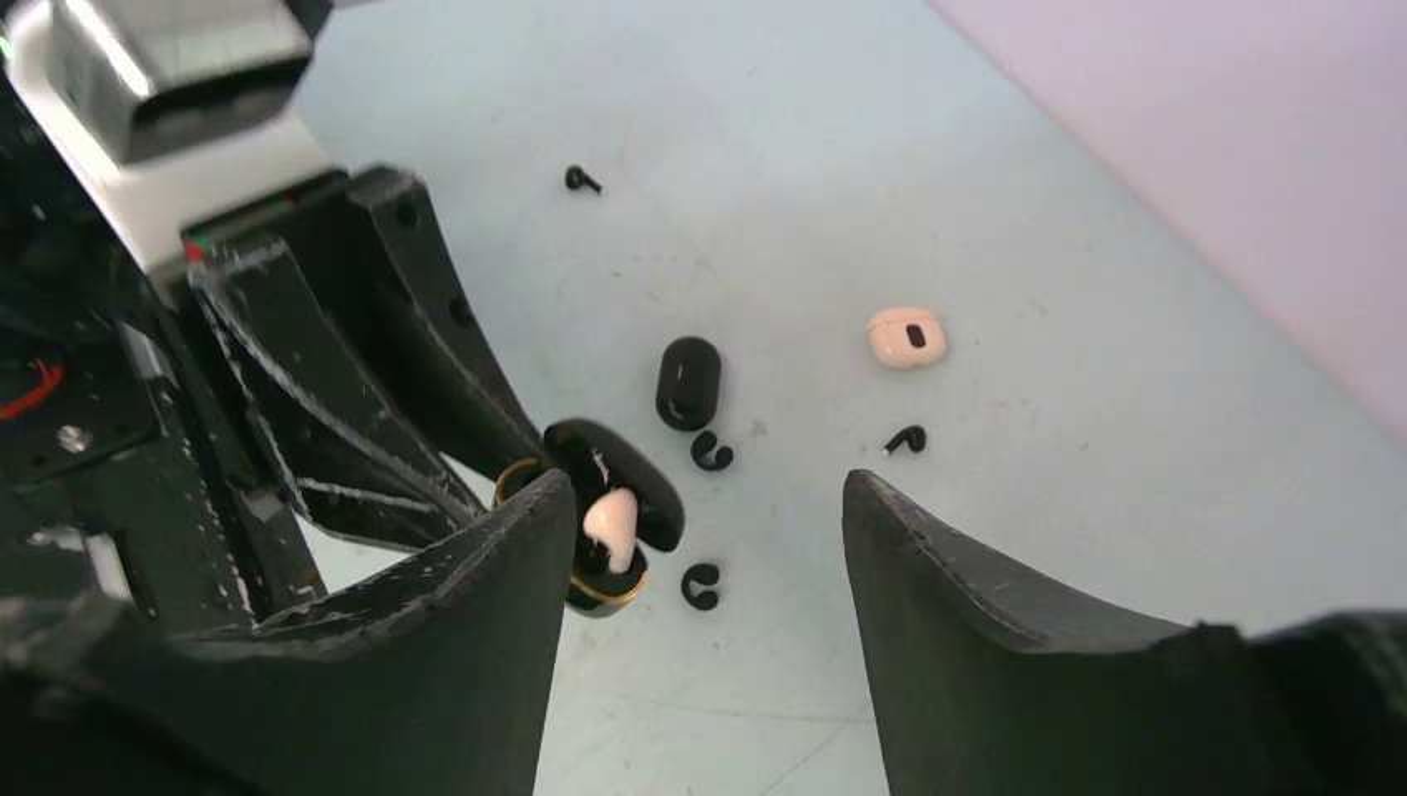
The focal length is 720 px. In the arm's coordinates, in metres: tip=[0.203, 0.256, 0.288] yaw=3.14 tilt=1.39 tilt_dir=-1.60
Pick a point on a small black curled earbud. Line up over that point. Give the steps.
Small black curled earbud: pixel (701, 572)
Spot straight below the gripper: (643, 677)
Offset right in the image ~ 0.030 m
Offset up in the image ~ 0.057 m
Image right, in the arm's axes = (cos(yaw), sin(yaw)) = (cos(3.14), sin(3.14)) = (-1.000, 0.002)
Image up, in the arm's axes = (-sin(yaw), cos(yaw)) = (-0.002, -1.000)
Move = offset right * image right + offset up * image up = 0.030 * (-1.000, 0.002) + 0.057 * (-0.002, -1.000) = (-0.030, -0.057) m
Target = tip + move = (0.203, 0.256) + (-0.030, -0.057) = (0.173, 0.199) m
Distance to move = sqrt((-0.030)**2 + (-0.057)**2) = 0.064 m
Lined up already (within 0.02 m)? 0.064 >= 0.02, so no
